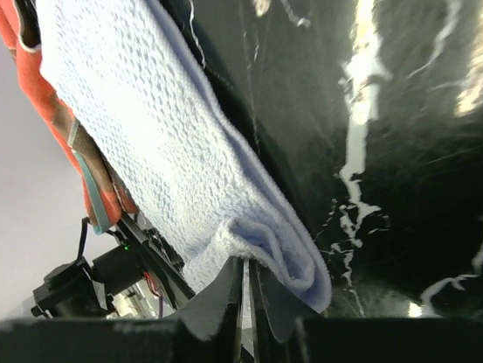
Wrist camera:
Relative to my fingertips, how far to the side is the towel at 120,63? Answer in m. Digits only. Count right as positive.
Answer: -0.055
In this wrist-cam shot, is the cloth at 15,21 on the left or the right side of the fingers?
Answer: left
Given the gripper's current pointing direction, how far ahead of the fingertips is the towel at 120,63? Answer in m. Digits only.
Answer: 0.064
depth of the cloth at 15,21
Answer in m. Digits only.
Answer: 0.354
